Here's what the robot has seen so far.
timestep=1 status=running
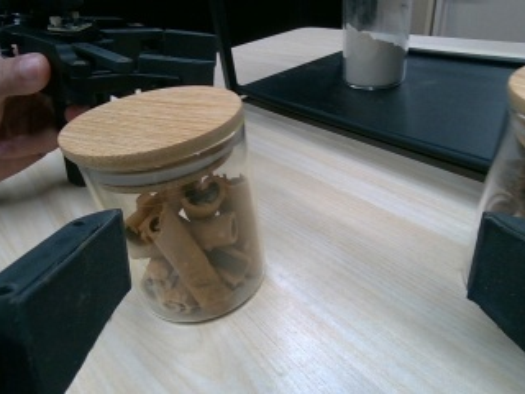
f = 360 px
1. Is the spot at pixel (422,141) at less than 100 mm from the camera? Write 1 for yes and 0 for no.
0
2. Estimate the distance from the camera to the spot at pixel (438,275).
165 mm
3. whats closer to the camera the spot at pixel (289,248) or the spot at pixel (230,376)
The spot at pixel (230,376)
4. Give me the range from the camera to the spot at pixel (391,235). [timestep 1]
190 mm
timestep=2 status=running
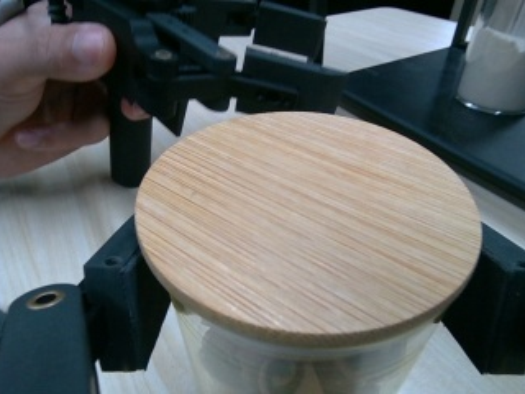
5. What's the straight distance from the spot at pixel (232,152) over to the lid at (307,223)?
26 mm
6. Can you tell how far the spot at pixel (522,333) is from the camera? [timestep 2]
68 mm
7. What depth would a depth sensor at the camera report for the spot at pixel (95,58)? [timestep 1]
192 mm
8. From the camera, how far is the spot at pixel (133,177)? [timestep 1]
117 mm
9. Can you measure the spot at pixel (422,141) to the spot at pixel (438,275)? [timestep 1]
116 mm
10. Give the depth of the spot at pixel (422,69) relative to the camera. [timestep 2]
336 mm
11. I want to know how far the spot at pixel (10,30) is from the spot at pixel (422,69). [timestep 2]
322 mm
